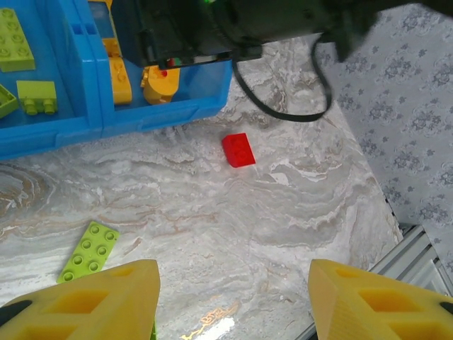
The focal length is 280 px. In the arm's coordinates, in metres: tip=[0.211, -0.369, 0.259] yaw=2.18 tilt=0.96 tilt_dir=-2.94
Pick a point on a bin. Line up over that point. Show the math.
Bin: pixel (71, 127)
Where the gripper would land: (121, 283)
Offset right in the image ≈ -0.073 m
Offset up in the image ≈ 0.134 m
Image right, in the arm's axes = (cos(yaw), sin(yaw)) = (cos(2.18), sin(2.18)) = (-0.572, 0.820)
Image up, in the arm's axes = (-sin(yaw), cos(yaw)) = (-0.820, -0.572)
Move = offset right * image right + offset up * image up = -0.073 * (-0.572, 0.820) + 0.134 * (-0.820, -0.572) = (-0.068, -0.137) m
Goal = tip + move = (0.211, -0.369) + (-0.068, -0.137) = (0.143, -0.506) m
Length of the move = sqrt((-0.068)^2 + (-0.137)^2) = 0.153 m
Already lined up (within 0.02 m)? 0.153 >= 0.02, so no
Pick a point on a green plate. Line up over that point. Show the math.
Green plate: pixel (88, 251)
Where the gripper would land: (121, 283)
Offset right in the image ≈ -0.037 m
Offset up in the image ≈ 0.029 m
Image right, in the arm's axes = (cos(yaw), sin(yaw)) = (cos(2.18), sin(2.18)) = (-0.572, 0.820)
Image up, in the arm's axes = (-sin(yaw), cos(yaw)) = (-0.820, -0.572)
Move = offset right * image right + offset up * image up = -0.037 * (-0.572, 0.820) + 0.029 * (-0.820, -0.572) = (-0.003, -0.047) m
Goal = tip + move = (0.211, -0.369) + (-0.003, -0.047) = (0.208, -0.416) m
Length of the move = sqrt((-0.003)^2 + (-0.047)^2) = 0.047 m
Already lined up (within 0.02 m)? 0.047 >= 0.02, so no
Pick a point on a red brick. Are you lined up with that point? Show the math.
Red brick: pixel (238, 149)
Where the gripper would land: (121, 283)
Offset right in the image ≈ 0.127 m
Offset up in the image ≈ 0.173 m
Image right, in the arm's axes = (cos(yaw), sin(yaw)) = (cos(2.18), sin(2.18)) = (-0.572, 0.820)
Image up, in the arm's axes = (-sin(yaw), cos(yaw)) = (-0.820, -0.572)
Move = offset right * image right + offset up * image up = 0.127 * (-0.572, 0.820) + 0.173 * (-0.820, -0.572) = (-0.215, 0.005) m
Goal = tip + move = (0.211, -0.369) + (-0.215, 0.005) = (-0.004, -0.364) m
Length of the move = sqrt((-0.215)^2 + 0.005^2) = 0.215 m
Lined up (within 0.02 m)? 0.215 >= 0.02, so no
